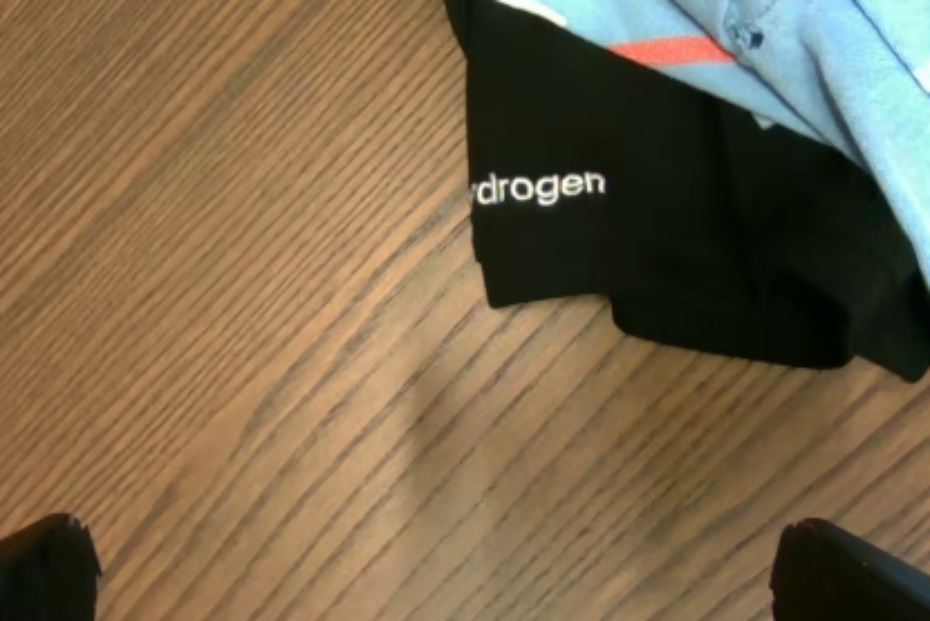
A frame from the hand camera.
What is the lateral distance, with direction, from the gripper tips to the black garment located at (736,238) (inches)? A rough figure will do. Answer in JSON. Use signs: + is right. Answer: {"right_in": 3}
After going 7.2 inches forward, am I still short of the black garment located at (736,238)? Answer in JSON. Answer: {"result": false}
